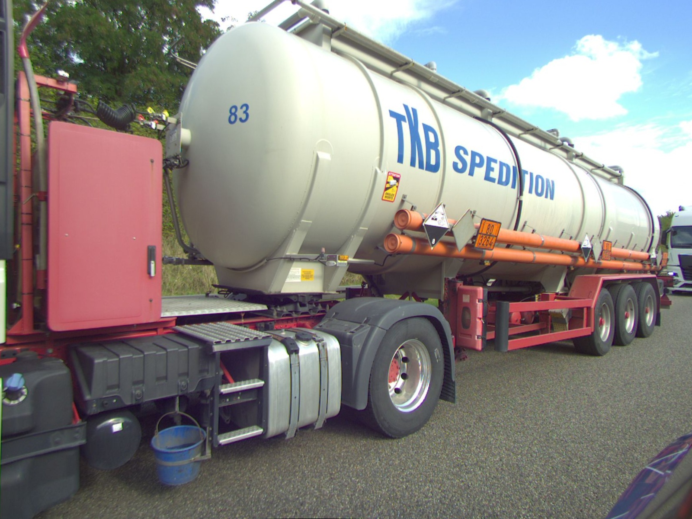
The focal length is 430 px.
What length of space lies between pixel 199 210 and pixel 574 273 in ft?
23.3

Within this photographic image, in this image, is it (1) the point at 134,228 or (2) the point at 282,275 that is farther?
(2) the point at 282,275

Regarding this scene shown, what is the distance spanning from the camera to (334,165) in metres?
3.32

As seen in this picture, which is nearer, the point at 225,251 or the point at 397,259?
the point at 225,251

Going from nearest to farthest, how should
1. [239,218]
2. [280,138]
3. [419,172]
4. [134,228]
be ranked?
[134,228]
[280,138]
[239,218]
[419,172]

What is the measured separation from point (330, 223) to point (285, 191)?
0.56m

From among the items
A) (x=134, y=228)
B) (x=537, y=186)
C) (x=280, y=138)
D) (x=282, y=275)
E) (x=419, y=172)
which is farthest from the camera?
(x=537, y=186)

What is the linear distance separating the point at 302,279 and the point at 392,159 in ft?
4.25

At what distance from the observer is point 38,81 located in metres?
1.84

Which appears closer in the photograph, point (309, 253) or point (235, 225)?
point (235, 225)

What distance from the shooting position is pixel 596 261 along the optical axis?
7.04 meters

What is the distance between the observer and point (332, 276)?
159 inches

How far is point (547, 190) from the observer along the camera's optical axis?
19.4ft

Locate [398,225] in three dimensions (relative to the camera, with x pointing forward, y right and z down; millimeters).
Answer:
(3882, 465, -297)

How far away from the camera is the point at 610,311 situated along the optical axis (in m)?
7.34

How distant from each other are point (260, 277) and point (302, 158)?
1.18 meters

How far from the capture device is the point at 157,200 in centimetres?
250

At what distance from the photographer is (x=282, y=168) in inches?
123

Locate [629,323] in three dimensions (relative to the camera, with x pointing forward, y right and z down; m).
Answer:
(7.72, 4.81, 1.04)

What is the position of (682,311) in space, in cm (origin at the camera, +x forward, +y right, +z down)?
(1309, 959, 141)

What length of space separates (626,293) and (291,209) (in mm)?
6912

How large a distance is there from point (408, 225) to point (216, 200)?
5.40ft

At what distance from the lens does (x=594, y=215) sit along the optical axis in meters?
7.17
